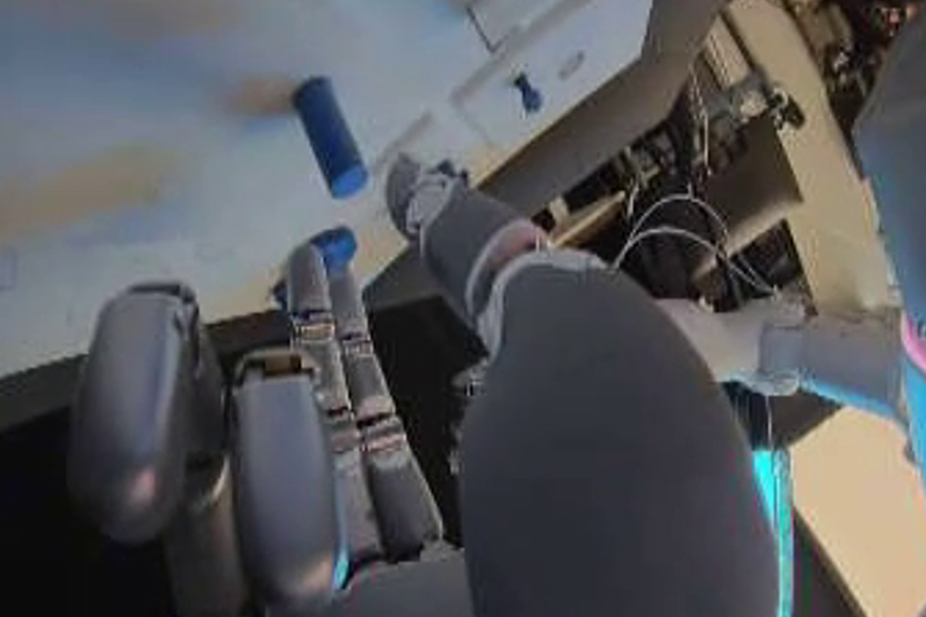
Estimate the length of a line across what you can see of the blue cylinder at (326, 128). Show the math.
Real size: about 4.4 cm
Endpoints: (307, 80), (353, 193)
Size in the image = sqrt((353 - 307)^2 + (193 - 80)^2) = 122 px
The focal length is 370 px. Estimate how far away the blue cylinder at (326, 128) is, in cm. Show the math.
Distance = focal length * real size / size in the image = 370 * 4.4 / 122 = 13.3 cm
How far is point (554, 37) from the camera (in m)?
0.199
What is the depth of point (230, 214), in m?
0.173
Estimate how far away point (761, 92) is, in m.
1.045
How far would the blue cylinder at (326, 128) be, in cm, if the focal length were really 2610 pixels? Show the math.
Distance = focal length * real size / size in the image = 2610 * 4.4 / 122 = 94.1 cm
